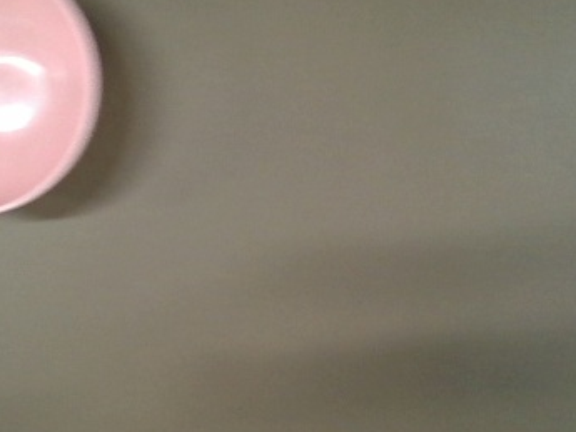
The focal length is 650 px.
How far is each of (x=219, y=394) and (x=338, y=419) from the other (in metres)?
0.074

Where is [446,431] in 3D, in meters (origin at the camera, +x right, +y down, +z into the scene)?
(0.096, 0.131, 0.397)

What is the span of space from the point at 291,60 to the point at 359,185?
8.3 cm

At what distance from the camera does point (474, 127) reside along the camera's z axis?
39.0 cm

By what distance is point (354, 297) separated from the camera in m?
0.389

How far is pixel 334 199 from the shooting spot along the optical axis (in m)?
0.386

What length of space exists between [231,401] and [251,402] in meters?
0.012

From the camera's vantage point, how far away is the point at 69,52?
346 millimetres

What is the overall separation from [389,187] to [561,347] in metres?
0.143

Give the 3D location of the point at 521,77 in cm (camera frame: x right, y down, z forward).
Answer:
(13.6, -8.1, 39.0)

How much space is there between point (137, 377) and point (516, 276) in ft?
0.774

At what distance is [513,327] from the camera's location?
39.7 cm

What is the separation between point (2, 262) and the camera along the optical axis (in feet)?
1.236

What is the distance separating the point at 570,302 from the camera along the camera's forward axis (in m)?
0.398

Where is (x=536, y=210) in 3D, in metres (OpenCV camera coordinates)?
(0.146, -0.003, 0.394)

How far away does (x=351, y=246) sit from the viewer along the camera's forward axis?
387 mm

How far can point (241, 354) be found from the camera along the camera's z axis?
386mm

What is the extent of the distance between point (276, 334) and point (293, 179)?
9.3 cm
